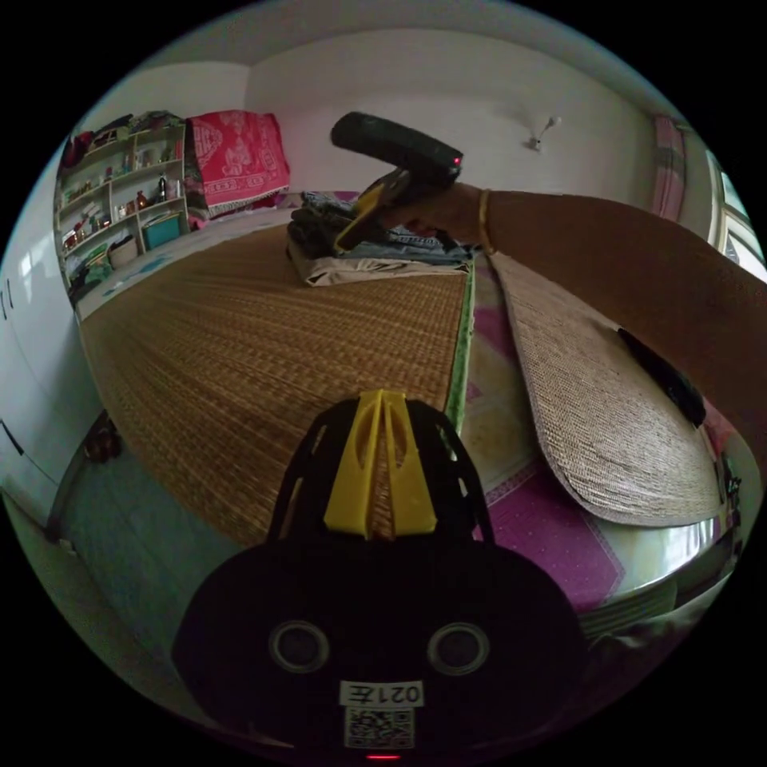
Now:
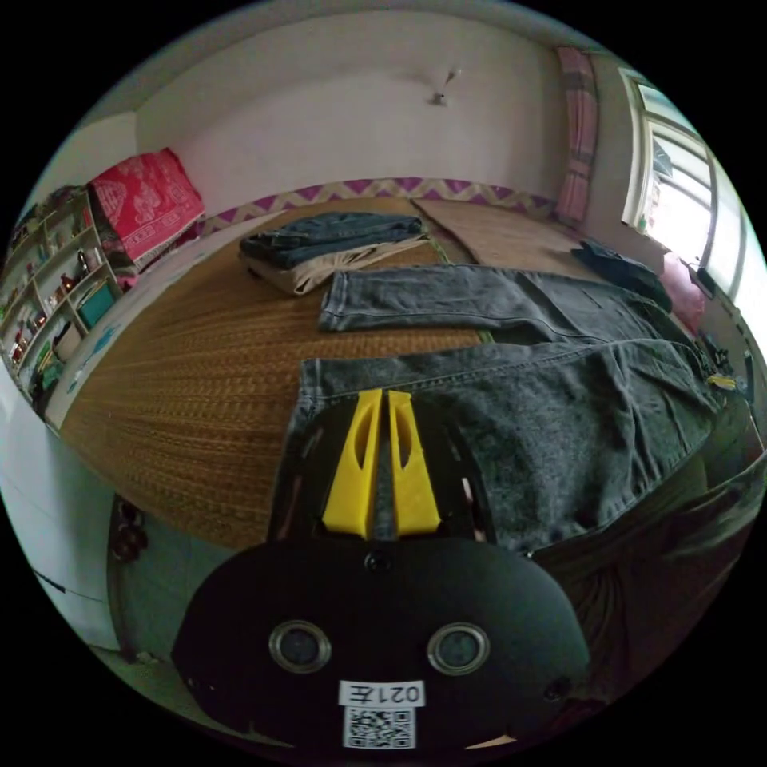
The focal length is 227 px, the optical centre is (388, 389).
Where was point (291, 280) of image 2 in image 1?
[308, 269]
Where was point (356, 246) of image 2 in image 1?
[386, 257]
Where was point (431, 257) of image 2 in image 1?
[456, 288]
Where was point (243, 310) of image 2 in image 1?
[265, 283]
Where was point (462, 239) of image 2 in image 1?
[505, 282]
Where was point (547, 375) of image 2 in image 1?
moved
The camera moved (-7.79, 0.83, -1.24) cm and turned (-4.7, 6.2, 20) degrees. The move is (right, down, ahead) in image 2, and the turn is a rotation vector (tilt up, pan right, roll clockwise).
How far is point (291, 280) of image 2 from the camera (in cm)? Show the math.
Match in image 1: (308, 269)
Lens distortion: too large to triangulate
Depth by eye ≈ 32.5 cm
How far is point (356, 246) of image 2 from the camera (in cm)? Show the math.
Match in image 1: (386, 257)
Lens distortion: too large to triangulate
Depth by eye ≈ 39.8 cm
